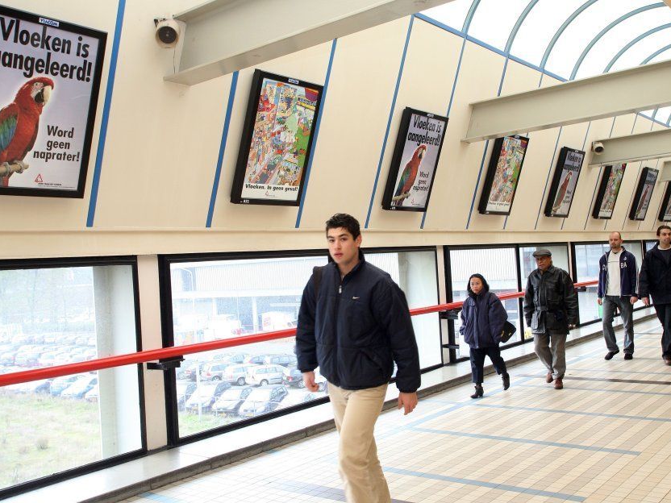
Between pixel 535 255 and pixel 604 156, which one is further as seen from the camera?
pixel 604 156

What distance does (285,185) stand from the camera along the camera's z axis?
712cm

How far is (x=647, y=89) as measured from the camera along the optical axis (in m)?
8.27

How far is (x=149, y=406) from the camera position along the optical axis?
20.0 feet

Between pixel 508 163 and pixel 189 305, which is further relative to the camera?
pixel 508 163

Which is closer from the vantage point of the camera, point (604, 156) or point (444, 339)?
point (444, 339)

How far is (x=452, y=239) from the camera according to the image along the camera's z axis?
1040 cm

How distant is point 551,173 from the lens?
1265 centimetres

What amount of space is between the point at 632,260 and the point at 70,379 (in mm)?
7353

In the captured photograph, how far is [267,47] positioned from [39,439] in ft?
11.6

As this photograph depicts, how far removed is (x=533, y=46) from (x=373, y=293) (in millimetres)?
8482

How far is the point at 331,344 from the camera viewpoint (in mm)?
3824

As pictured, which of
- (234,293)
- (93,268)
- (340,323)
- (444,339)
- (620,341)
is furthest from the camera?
(620,341)

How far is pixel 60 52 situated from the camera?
4898 mm

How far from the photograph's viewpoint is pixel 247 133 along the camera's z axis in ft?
21.5

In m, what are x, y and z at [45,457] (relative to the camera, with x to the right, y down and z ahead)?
(-2.30, 1.64, 5.43)

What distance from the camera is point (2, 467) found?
5.14m

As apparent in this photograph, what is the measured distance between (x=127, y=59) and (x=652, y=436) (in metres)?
5.37

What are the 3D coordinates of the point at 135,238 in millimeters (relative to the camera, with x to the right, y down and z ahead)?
(-1760, -117, 5999)

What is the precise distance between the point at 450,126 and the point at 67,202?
569 centimetres

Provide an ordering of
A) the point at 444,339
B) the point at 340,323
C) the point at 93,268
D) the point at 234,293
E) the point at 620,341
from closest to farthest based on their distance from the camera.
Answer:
the point at 340,323 → the point at 93,268 → the point at 234,293 → the point at 444,339 → the point at 620,341

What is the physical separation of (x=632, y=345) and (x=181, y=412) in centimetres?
656

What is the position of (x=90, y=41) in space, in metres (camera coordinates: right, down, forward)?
(-1.81, -1.55, 5.05)
